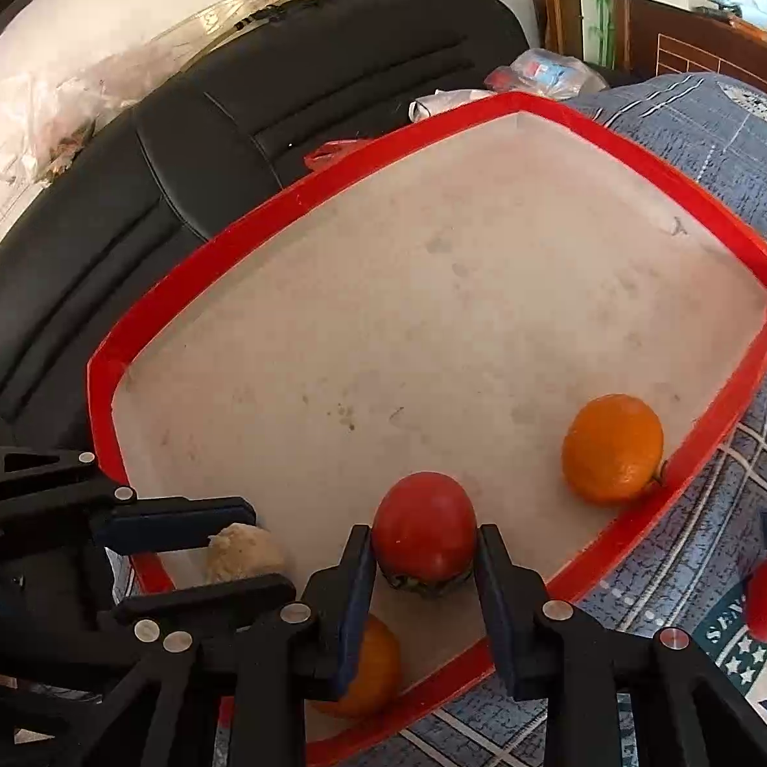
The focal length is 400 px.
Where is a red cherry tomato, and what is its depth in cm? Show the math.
Position in the image: (423, 533)
Edges: (415, 579), (436, 472)
Size in pixels = sqrt((436 - 415)**2 + (579 - 472)**2) = 109 px
Physical size ~ 3.1 cm
Distance = focal length * physical size / size in pixels = 400 * 3.1 / 109 = 11.4 cm
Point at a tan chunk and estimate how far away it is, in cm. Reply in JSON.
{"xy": [242, 551], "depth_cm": 11.3}
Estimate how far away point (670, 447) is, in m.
0.125
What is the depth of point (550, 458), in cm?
13.1
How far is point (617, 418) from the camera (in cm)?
10.6
